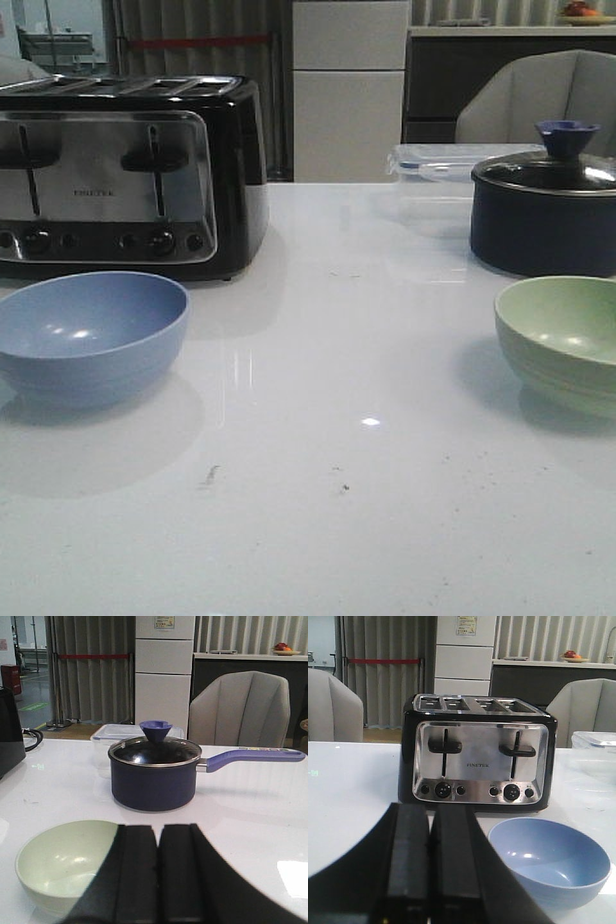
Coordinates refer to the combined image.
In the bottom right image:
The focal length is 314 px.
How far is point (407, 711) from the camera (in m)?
0.509
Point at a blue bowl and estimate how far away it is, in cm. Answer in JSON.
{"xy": [548, 861], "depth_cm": 41.4}
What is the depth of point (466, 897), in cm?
7.0
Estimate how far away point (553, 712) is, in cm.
166.5
